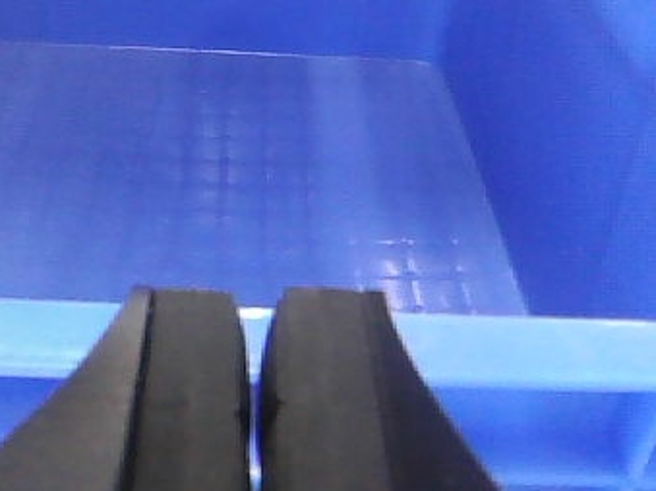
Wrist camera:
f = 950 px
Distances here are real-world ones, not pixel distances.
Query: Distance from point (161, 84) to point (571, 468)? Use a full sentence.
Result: The real-world distance between point (571, 468) and point (161, 84) is approximately 39 centimeters.
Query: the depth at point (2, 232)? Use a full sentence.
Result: The estimated depth of point (2, 232) from the camera is 40 centimeters.
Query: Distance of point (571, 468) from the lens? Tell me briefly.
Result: The camera is separated from point (571, 468) by 18 centimeters.
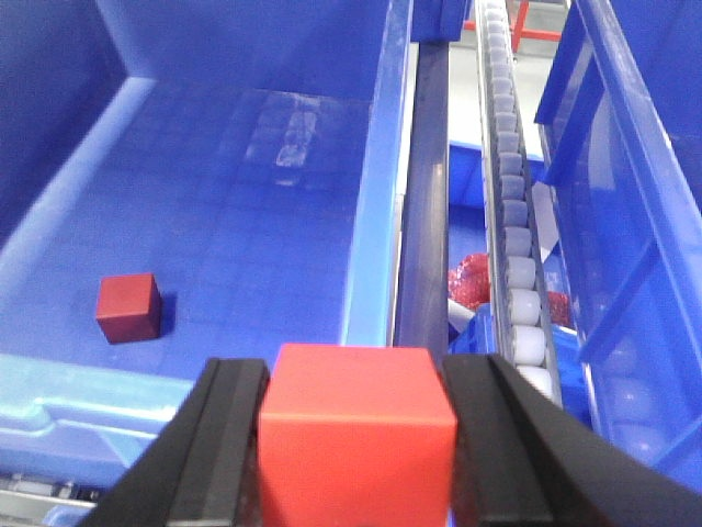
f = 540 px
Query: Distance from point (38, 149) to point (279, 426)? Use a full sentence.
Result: The real-world distance between point (279, 426) and point (38, 149) is approximately 52 centimeters.
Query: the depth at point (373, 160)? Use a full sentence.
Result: The estimated depth of point (373, 160) from the camera is 28 centimeters.
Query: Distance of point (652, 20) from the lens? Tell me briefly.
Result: The camera is separated from point (652, 20) by 51 centimeters.
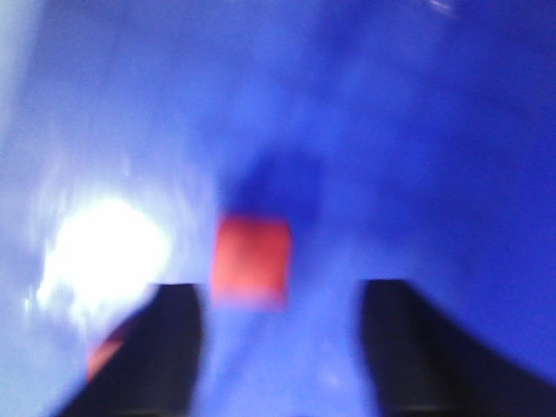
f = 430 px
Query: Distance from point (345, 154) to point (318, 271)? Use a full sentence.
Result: The real-world distance between point (318, 271) and point (345, 154) is approximately 7 centimeters.
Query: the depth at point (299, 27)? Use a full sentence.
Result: The estimated depth of point (299, 27) from the camera is 24 centimeters.
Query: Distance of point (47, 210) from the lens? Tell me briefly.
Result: The camera is separated from point (47, 210) by 23 centimeters.
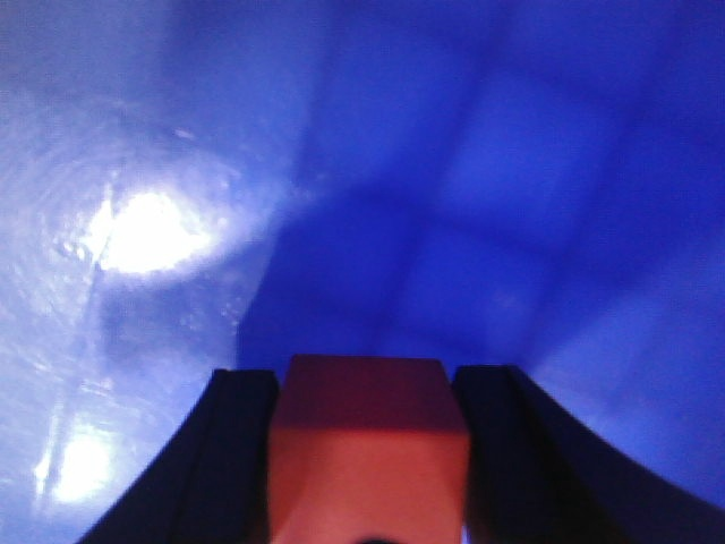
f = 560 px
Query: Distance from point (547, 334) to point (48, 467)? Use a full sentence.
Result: The real-world distance between point (48, 467) and point (547, 334) is approximately 13 centimeters.
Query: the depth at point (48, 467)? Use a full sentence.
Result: The estimated depth of point (48, 467) from the camera is 14 centimeters.
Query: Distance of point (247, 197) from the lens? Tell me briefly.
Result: The camera is separated from point (247, 197) by 13 centimeters.
